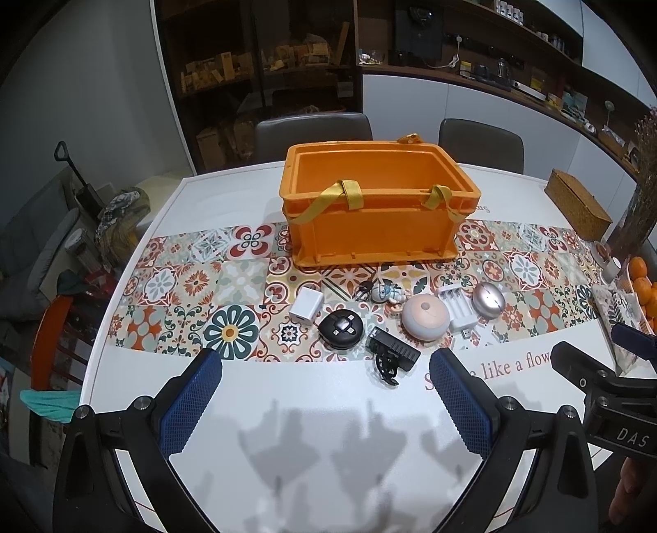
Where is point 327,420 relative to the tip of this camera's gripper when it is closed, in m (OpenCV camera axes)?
(0.003, 0.140, 0.148)

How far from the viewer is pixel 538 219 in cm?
49.9

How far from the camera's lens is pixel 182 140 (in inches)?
38.01

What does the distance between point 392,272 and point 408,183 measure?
21.0 cm

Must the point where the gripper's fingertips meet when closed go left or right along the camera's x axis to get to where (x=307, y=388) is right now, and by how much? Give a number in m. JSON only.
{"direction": "left", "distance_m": 0.023}

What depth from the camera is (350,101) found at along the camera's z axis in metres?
1.158

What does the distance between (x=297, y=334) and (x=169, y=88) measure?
4.000ft

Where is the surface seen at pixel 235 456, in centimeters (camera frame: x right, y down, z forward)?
(-11.4, 22.6, 24.8)

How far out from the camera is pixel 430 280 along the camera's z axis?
15.71 inches

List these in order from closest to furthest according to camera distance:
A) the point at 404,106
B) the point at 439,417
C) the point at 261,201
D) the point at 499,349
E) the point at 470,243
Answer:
the point at 439,417
the point at 499,349
the point at 470,243
the point at 261,201
the point at 404,106

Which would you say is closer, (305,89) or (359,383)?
(359,383)

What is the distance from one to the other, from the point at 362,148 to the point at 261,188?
0.295 meters

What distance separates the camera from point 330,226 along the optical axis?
1.189ft

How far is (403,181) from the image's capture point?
0.478 meters

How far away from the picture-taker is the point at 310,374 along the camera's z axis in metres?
0.316

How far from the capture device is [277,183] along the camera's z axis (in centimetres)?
61.8

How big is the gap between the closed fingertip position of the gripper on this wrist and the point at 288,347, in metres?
0.227

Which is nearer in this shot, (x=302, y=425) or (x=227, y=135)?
(x=302, y=425)

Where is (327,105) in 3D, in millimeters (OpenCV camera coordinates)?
(12, -893, 1081)

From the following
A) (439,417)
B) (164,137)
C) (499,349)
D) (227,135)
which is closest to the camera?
(439,417)

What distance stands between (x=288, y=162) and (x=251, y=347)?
0.972 ft

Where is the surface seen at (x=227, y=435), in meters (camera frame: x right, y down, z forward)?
(-0.128, 0.204, 0.265)

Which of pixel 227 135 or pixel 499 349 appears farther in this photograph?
pixel 227 135

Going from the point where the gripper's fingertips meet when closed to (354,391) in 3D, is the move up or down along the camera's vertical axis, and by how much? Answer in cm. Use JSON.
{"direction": "down", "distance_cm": 10.9}

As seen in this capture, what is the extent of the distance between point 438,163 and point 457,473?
501 millimetres

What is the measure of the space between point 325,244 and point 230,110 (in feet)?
4.497

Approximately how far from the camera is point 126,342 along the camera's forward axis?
34.7 centimetres
